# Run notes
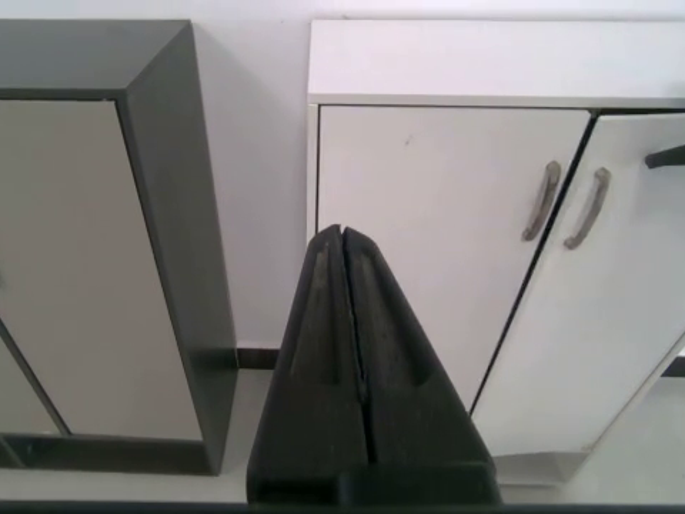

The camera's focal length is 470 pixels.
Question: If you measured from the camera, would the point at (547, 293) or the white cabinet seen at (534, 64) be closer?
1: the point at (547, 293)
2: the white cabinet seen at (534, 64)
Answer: 2

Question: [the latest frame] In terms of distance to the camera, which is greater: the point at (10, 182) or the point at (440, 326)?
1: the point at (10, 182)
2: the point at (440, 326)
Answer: 2

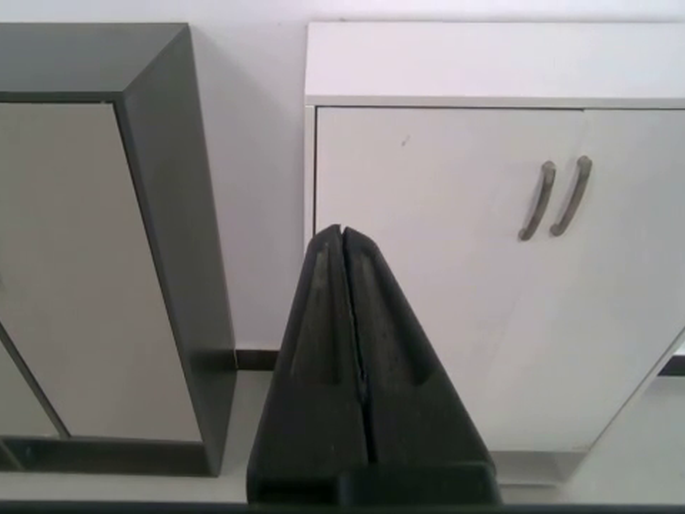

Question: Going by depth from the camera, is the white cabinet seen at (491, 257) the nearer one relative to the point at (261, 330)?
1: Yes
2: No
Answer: 1

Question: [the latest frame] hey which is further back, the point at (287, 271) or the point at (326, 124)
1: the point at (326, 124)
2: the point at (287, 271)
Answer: 2

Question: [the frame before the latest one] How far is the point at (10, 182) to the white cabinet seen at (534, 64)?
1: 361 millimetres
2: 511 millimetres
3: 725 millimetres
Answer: 2

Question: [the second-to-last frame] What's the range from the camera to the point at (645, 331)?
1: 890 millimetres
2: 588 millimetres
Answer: 2

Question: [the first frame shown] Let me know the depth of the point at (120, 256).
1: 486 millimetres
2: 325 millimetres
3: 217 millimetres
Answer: 1

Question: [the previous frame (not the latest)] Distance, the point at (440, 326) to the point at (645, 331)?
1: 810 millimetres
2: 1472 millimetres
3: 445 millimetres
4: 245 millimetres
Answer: 4

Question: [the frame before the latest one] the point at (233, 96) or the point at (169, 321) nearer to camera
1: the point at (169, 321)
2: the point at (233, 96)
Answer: 1

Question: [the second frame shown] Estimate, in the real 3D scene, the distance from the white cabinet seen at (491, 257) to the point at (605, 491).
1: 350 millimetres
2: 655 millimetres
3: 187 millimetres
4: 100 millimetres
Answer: 2

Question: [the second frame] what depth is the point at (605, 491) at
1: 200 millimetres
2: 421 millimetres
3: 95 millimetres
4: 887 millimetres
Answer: 4

